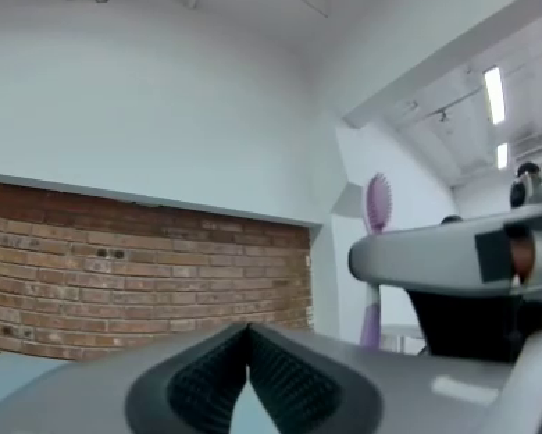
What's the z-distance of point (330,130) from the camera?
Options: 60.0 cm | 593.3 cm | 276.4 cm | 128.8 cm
128.8 cm
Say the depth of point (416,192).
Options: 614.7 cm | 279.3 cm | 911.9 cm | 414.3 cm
279.3 cm
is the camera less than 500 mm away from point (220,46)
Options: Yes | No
No
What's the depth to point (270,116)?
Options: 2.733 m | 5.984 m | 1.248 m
1.248 m
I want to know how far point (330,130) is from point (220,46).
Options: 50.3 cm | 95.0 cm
95.0 cm
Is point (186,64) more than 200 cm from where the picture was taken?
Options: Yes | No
No
